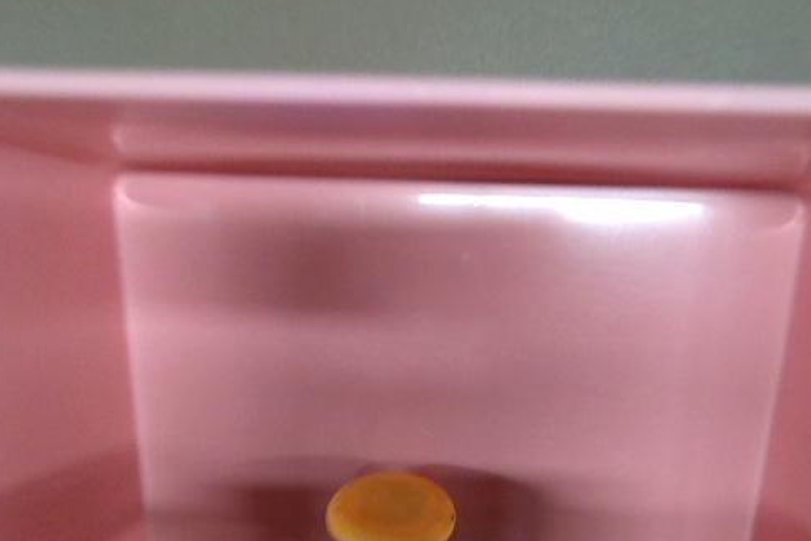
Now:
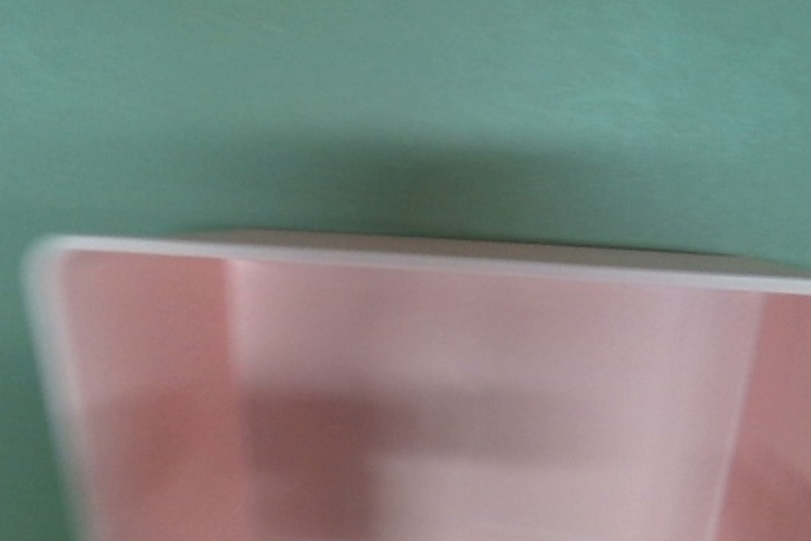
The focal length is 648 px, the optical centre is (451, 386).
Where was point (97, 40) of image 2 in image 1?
out of view
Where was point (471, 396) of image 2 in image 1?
[391, 385]
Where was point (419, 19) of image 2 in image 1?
out of view
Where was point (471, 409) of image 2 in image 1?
[392, 402]
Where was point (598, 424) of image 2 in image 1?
[555, 413]
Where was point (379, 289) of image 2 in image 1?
[264, 249]
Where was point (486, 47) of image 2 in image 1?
out of view
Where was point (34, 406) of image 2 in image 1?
out of view
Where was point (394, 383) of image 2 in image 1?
[291, 373]
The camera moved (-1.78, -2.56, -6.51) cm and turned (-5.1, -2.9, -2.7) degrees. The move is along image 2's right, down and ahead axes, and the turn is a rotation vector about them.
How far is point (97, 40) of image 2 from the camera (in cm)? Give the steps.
Match in image 1: out of view, so can't triangulate
Estimated depth ~ 25.5 cm
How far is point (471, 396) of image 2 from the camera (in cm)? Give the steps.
Match in image 1: (391, 385)
Lens distortion: small
Corrected for the turn = (391, 385) rotated by (5.1, 2.9, 2.7) degrees = (425, 325)
Shift in y = 325 - 396 = -71 px
Pixels from centre = 325 - 386 = -61 px
Depth = (focal length * move down - pixels from centre * move ahead) / shift = (648 * (-2.56) - (-61) * (-6.51)) / (-71) = (-1658.88 - 397.11) / (-71) = -2055.99 / (-71) = 29.0 cm
